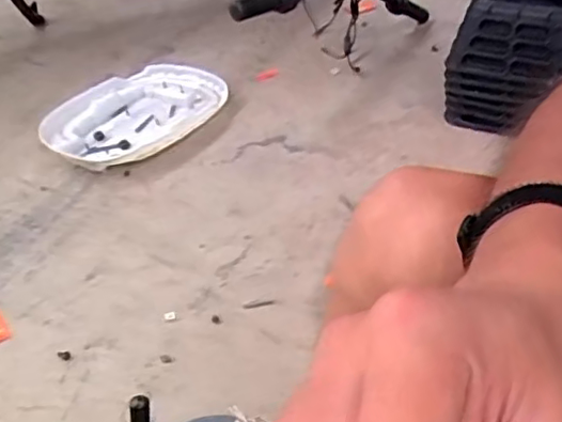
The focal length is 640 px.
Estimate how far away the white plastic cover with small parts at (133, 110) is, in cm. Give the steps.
Edge pixels: (55, 153), (214, 74)
Actual span: about 36.6 cm
Span in pixels = sqrt((214 - 55)^2 + (153 - 74)^2) = 178 px
Depth = focal length * actual span / span in pixels = 640 * 36.6 / 178 = 131.6 cm
